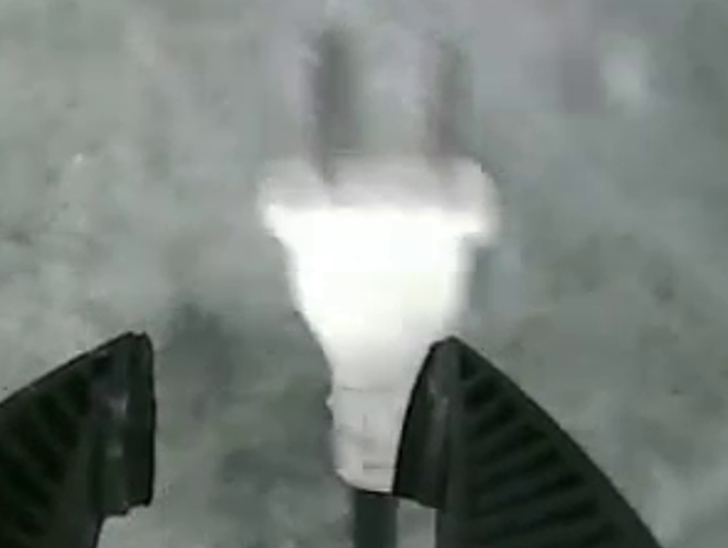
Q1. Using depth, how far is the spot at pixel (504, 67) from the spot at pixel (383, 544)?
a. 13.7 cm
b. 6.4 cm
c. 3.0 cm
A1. b.

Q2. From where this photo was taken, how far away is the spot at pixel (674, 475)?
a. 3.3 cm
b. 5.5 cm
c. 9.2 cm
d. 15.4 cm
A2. d.

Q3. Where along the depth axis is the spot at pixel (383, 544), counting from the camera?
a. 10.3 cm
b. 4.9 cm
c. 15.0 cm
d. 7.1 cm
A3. c.

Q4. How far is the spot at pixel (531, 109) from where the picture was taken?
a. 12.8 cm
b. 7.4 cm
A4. a.

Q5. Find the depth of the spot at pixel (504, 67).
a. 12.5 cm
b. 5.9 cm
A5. a.

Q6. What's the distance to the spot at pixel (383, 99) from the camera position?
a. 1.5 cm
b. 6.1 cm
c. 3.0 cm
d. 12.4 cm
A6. d.

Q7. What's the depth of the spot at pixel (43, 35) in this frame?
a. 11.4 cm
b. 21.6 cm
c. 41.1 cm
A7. a.

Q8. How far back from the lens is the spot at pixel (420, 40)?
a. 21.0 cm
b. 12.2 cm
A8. b.

